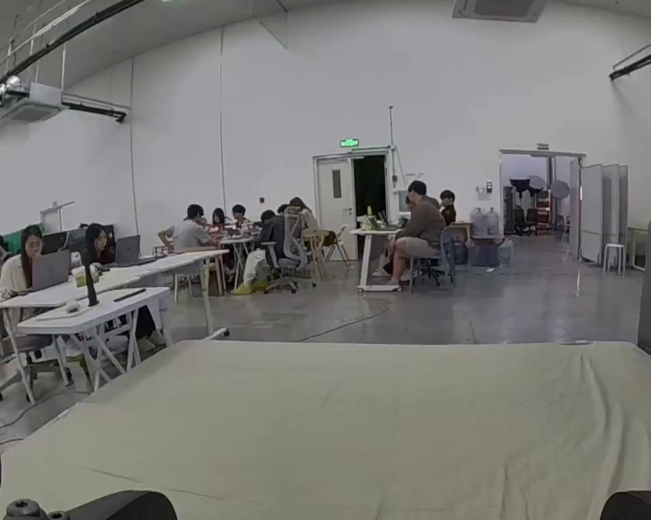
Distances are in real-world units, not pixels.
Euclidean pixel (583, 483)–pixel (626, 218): 6.4 m
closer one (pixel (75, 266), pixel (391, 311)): pixel (75, 266)
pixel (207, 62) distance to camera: 7.6 m
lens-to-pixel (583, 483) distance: 0.5 m
